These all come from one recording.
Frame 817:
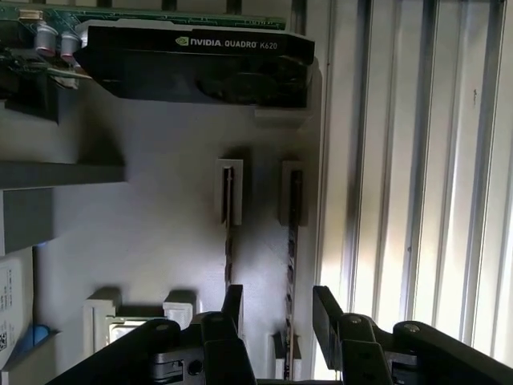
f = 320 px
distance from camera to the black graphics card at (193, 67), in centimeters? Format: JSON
{"value_cm": 12.5}
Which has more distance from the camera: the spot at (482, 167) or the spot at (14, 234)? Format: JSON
{"value": "spot at (482, 167)"}
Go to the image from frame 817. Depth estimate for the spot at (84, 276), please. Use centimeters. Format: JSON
{"value_cm": 19.4}
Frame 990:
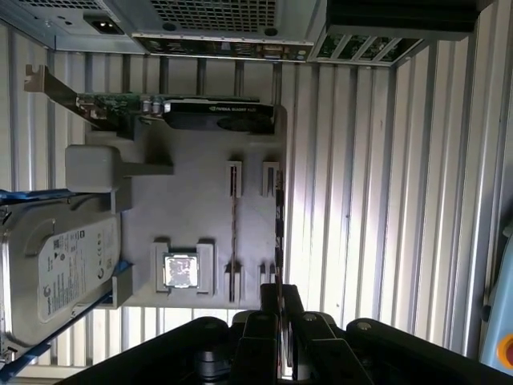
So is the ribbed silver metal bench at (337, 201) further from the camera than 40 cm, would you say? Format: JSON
{"value": false}
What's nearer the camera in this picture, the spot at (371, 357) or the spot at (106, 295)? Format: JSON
{"value": "spot at (371, 357)"}
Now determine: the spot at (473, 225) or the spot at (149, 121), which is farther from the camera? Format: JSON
{"value": "spot at (473, 225)"}
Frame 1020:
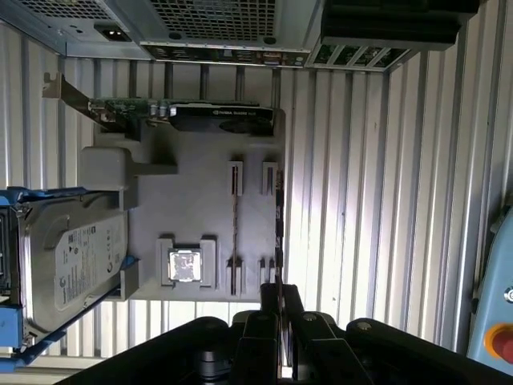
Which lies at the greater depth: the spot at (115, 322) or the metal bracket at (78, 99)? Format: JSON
{"value": "spot at (115, 322)"}
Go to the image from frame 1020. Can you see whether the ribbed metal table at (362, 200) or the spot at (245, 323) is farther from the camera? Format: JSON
{"value": "ribbed metal table at (362, 200)"}
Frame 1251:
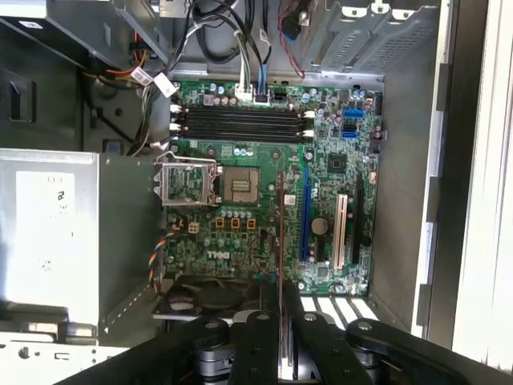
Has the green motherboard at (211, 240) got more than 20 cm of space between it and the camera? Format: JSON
{"value": true}
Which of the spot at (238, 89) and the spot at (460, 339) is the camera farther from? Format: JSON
{"value": "spot at (238, 89)"}
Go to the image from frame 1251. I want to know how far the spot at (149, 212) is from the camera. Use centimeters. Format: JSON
{"value_cm": 33.9}
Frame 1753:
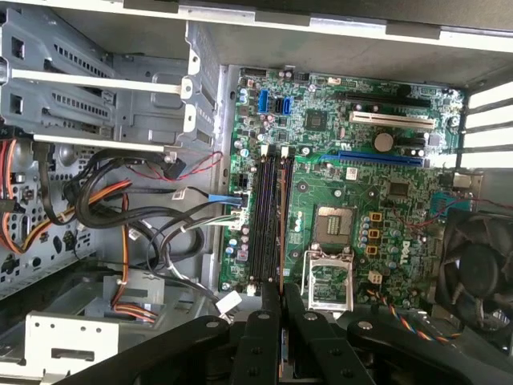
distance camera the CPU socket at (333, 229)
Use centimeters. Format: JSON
{"value_cm": 34.5}
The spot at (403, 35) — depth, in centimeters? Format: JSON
{"value_cm": 18.2}
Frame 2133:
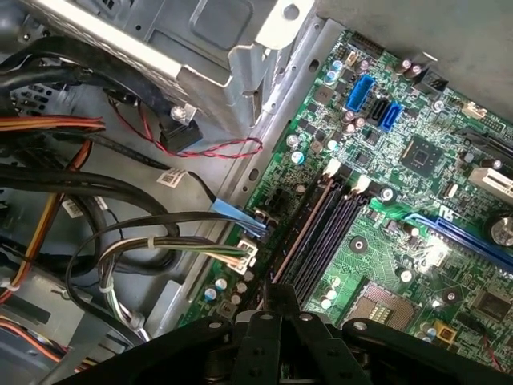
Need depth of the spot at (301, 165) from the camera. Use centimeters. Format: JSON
{"value_cm": 20.9}
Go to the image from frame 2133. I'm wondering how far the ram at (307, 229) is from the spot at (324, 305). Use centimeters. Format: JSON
{"value_cm": 5.2}
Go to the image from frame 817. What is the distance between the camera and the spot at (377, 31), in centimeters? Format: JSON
{"value_cm": 18.9}
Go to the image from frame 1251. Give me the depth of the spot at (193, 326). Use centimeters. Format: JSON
{"value_cm": 10.6}
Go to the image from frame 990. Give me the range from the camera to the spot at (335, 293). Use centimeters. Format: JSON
{"value_cm": 34.4}
